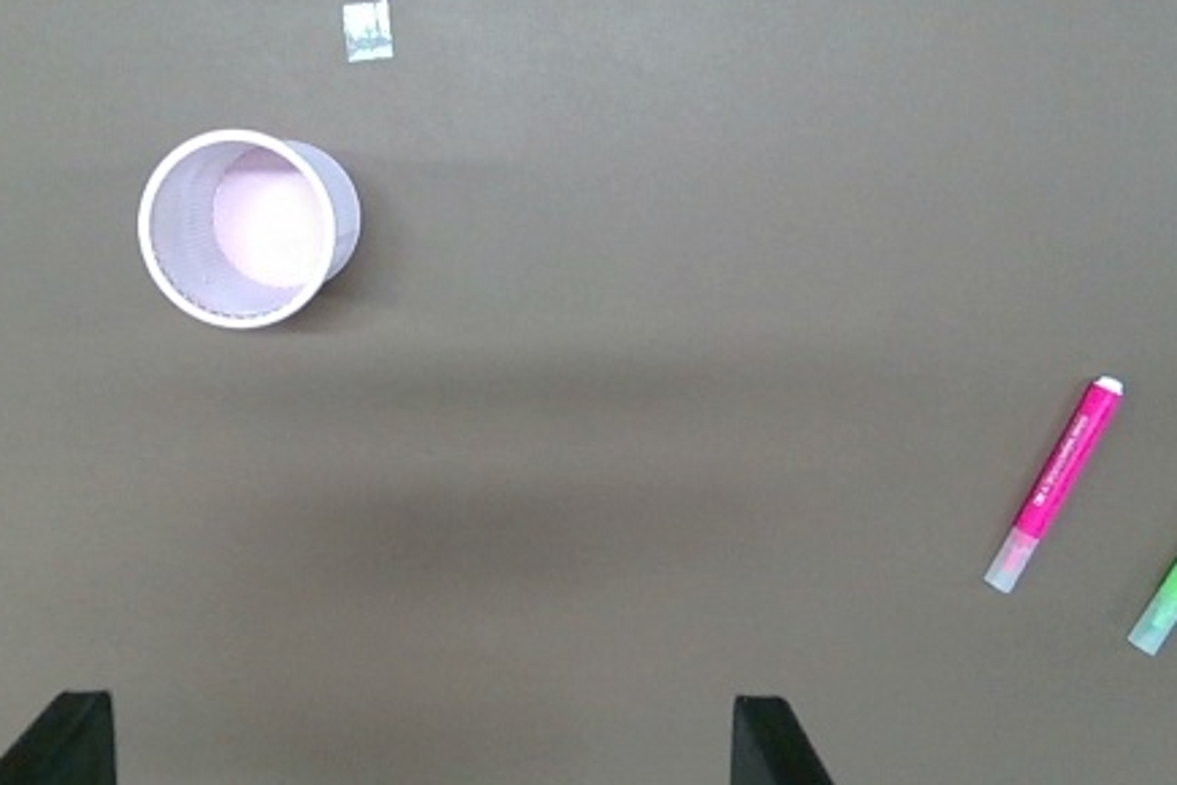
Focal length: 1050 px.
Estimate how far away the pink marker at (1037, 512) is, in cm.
58.2
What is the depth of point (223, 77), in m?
0.560
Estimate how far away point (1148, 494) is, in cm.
58.3
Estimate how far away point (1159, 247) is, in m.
0.561
